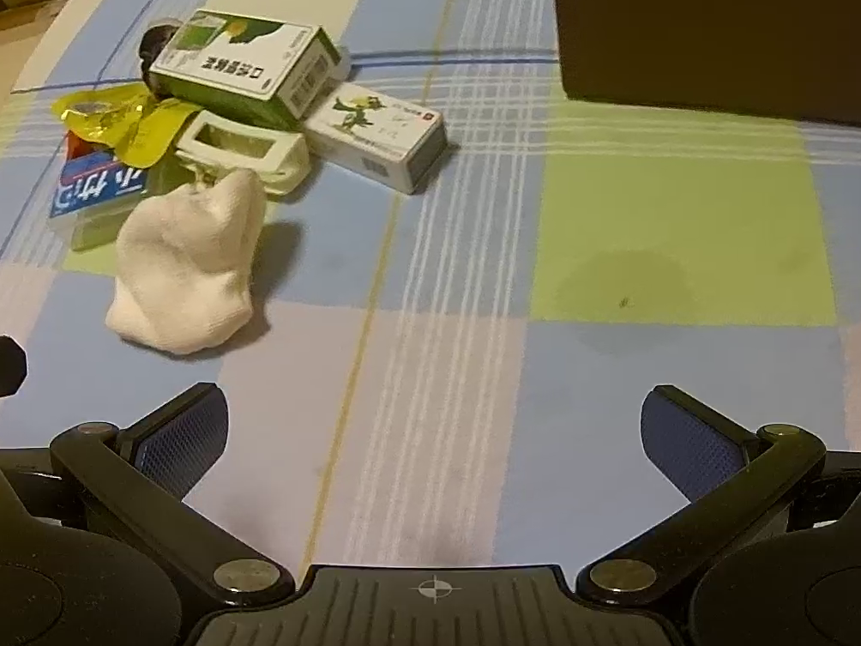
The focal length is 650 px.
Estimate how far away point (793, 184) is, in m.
0.301
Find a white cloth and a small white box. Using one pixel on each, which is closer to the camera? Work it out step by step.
White cloth: at (185, 249), depth ≈ 29.0 cm
Small white box: at (381, 136), depth ≈ 33.5 cm
Depths: 29.0 < 33.5
Answer: white cloth
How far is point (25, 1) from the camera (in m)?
1.135
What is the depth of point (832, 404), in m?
0.235
